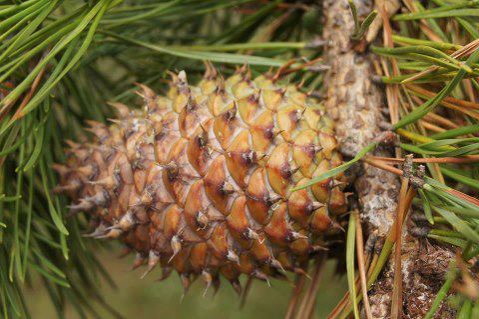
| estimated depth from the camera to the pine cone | 0.23 m. |
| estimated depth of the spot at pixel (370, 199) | 0.23 m. |
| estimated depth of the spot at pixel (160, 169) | 0.23 m. |
